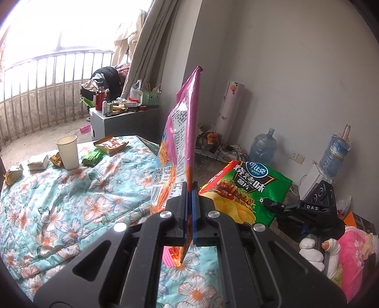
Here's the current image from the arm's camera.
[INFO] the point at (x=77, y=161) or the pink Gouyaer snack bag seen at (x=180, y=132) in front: pink Gouyaer snack bag seen at (x=180, y=132)
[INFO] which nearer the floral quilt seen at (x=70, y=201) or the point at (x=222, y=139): floral quilt seen at (x=70, y=201)
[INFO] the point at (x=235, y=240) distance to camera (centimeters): 5.7
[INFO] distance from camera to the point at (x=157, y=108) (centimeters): 131.2
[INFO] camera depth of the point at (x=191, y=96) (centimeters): 12.4
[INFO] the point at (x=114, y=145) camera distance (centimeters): 45.1
